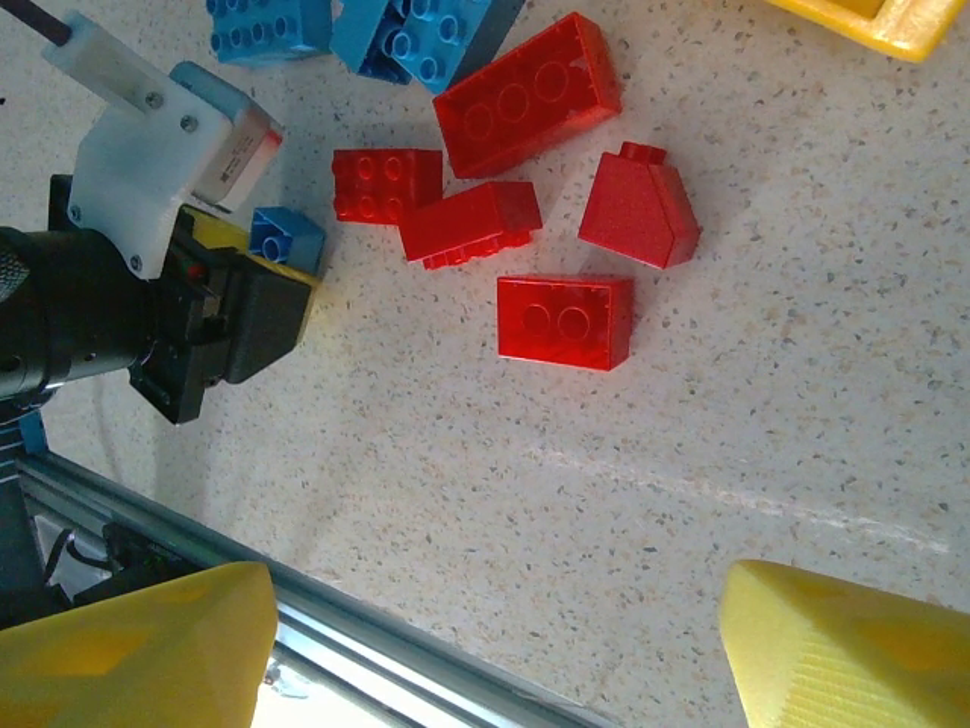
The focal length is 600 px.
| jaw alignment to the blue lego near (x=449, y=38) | left 0.02m, then up 0.09m |
